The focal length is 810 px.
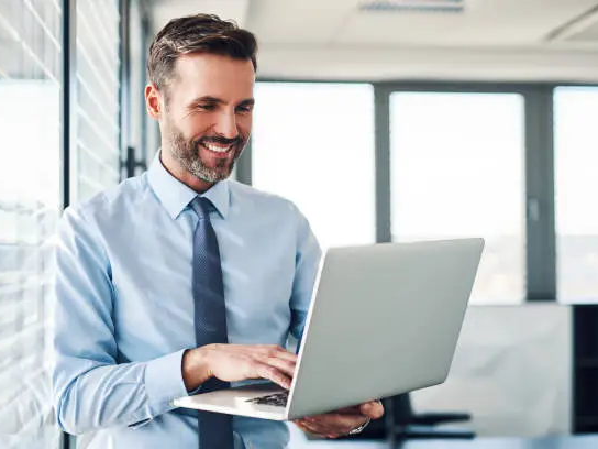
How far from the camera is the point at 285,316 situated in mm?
1201

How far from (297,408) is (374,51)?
375cm

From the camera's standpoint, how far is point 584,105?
4.81 meters

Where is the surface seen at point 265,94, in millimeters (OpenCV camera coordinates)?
(-190, -737, 4611)

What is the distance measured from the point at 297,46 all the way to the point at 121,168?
2.26 metres

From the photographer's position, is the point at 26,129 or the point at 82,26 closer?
the point at 26,129

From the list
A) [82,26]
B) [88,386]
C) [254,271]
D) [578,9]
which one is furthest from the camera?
[578,9]

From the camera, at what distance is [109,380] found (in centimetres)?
99

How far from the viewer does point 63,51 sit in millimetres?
1385

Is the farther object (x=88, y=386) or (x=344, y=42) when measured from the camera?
(x=344, y=42)

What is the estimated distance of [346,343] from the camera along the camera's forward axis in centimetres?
93

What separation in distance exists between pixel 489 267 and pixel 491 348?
525 millimetres

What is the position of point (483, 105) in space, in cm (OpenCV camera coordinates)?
(108, -70, 475)

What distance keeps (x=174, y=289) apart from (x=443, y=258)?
0.37 metres

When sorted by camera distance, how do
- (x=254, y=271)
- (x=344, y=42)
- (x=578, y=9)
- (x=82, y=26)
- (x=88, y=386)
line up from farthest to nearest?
1. (x=344, y=42)
2. (x=578, y=9)
3. (x=82, y=26)
4. (x=254, y=271)
5. (x=88, y=386)

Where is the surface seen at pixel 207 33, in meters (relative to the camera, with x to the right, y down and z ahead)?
(-0.13, -0.27, 1.14)

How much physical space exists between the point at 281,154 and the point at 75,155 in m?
3.21

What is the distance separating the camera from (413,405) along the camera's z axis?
447 cm

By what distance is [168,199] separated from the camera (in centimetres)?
117

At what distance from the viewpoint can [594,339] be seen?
15.5 ft

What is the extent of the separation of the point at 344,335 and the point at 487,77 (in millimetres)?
3995

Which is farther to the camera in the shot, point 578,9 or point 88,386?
point 578,9

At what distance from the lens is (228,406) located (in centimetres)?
90
